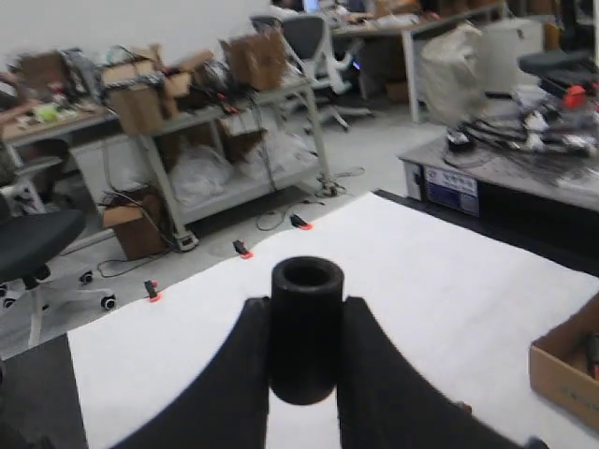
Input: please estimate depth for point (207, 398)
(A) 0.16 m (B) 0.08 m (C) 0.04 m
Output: B
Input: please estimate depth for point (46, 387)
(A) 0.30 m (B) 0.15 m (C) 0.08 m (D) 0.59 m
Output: D
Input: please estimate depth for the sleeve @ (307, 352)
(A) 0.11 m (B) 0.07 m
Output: A
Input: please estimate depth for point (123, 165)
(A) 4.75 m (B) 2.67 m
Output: B
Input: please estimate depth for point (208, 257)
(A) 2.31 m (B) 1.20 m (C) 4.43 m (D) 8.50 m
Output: A
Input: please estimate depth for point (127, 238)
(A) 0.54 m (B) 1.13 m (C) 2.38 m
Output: C
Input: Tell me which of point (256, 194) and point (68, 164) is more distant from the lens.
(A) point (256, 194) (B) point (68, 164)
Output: B
